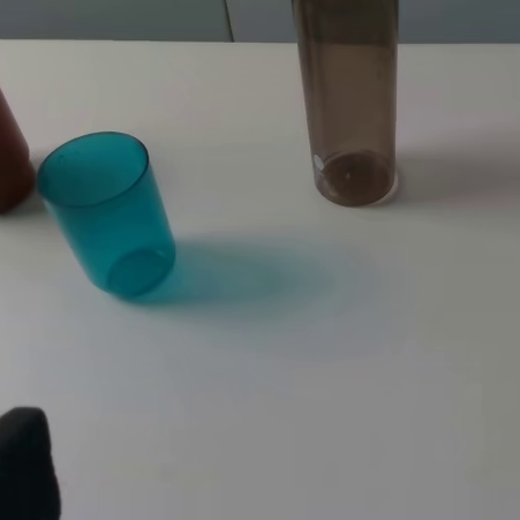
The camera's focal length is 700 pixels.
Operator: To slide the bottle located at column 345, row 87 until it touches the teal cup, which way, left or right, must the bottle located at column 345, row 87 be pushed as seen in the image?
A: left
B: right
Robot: A: left
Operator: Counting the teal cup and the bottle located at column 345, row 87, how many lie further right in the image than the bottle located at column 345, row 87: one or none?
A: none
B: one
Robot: A: none
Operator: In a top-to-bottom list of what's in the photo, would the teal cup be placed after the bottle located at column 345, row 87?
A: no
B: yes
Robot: B: yes
